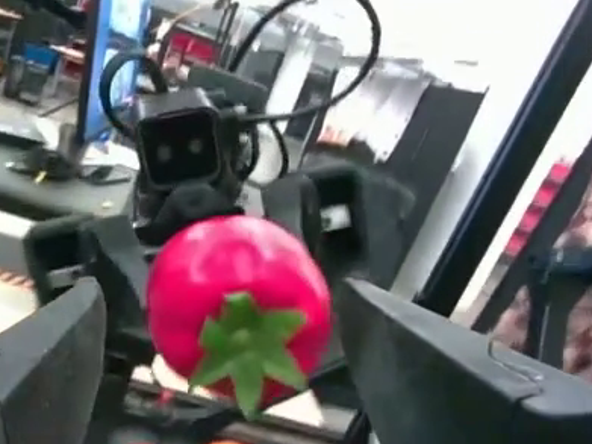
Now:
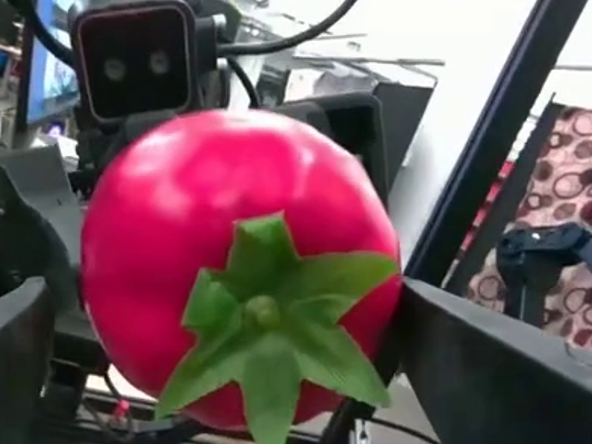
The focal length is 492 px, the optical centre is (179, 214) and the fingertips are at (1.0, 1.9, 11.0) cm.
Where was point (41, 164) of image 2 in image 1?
[118, 227]
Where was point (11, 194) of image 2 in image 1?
[99, 250]
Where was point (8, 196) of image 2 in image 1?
[97, 251]
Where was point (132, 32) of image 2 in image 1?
[176, 128]
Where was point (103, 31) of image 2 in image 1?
[156, 128]
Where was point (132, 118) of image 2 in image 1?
[177, 187]
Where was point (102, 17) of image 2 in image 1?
[155, 120]
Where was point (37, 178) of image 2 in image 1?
[116, 238]
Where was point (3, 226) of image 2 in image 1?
[94, 270]
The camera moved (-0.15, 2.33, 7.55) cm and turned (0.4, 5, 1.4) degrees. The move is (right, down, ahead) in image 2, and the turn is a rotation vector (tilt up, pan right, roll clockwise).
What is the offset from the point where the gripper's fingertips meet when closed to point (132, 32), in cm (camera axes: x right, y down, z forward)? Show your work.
Match in image 1: (176, 128)
Lens distortion: small
With the camera's turn undone = (176, 128) rotated by (-0.4, -5, -1.4) degrees = (131, 132)
Shift in y = 132 - 32 = 100 px
Pixels from centre = 132 - 214 = -82 px
Depth = (focal length · move down - pixels from centre · move ahead) / shift = (492 · 2.33 - (-82) · 7.55) / 100 = (1146.36 - (-619.1)) / 100 = 1765.46 / 100 = 17.7 cm
Right of the camera = (x - centre x) · depth / focal length = (132 - 179) · 17.7 / 492 = -1.7 cm
Down from the camera = (y - centre y) · depth / focal length = (32 - 214) · 17.7 / 492 = -6.5 cm
From the fingertips = (right, down, depth) - fingertips = (-1.7, -6.5, 17.7) - (1.0, 1.9, 11.0) = (-2.7, -8.4, 6.7) cm
If I closed now, would that point be between the fingertips? no
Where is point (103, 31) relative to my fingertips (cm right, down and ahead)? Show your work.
Match in image 1: (156, 128)
Lens distortion: small
With the camera's turn undone = (156, 128) rotated by (-0.4, -5, -1.4) degrees = (111, 132)
Shift in y = 132 - 31 = 101 px
Pixels from centre = 132 - 214 = -82 px
Depth = (focal length · move down - pixels from centre · move ahead) / shift = (492 · 2.33 - (-82) · 7.55) / 101 = (1146.36 - (-619.1)) / 101 = 1765.46 / 101 = 17.5 cm
Right of the camera = (x - centre x) · depth / focal length = (103 - 179) · 17.5 / 492 = -2.7 cm
Down from the camera = (y - centre y) · depth / focal length = (31 - 214) · 17.5 / 492 = -6.5 cm
From the fingertips = (right, down, depth) - fingertips = (-2.7, -6.5, 17.5) - (1.0, 1.9, 11.0) = (-3.7, -8.4, 6.5) cm
If I closed now, would that point be between the fingertips? no
